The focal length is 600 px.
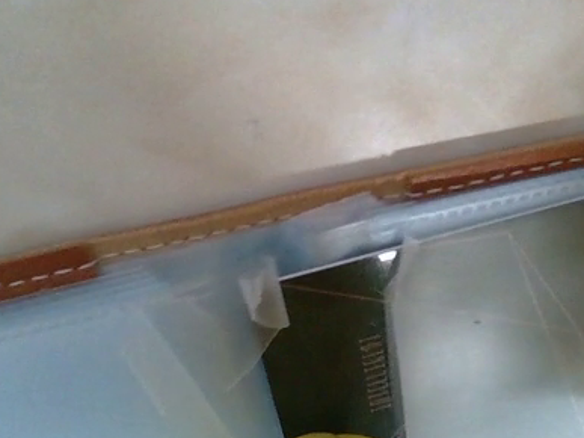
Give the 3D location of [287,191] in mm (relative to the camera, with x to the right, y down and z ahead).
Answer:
(0, -4, 83)

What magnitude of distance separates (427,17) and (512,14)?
0.45 inches

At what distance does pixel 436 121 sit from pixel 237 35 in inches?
1.14

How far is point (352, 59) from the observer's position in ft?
0.251

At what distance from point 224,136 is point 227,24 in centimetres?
1.4

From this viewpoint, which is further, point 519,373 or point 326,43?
point 519,373

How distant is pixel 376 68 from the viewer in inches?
3.05

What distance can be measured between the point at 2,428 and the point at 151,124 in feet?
0.170

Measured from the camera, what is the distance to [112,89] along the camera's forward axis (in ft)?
0.244

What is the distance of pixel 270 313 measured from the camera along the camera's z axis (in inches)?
3.38

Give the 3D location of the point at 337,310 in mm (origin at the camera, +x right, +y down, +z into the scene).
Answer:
(7, 13, 86)

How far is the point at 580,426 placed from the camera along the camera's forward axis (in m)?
0.105

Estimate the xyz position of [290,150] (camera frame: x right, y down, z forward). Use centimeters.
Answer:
(0.0, -0.9, 8.1)

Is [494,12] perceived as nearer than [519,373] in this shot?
Yes

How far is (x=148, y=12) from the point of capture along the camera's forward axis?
71 mm

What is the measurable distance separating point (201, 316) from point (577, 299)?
60 millimetres

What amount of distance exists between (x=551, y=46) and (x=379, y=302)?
0.140 feet

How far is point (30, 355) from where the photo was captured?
0.085 metres

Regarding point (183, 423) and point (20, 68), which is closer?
point (20, 68)

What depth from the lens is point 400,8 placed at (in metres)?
0.075

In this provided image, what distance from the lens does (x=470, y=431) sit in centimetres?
10.1
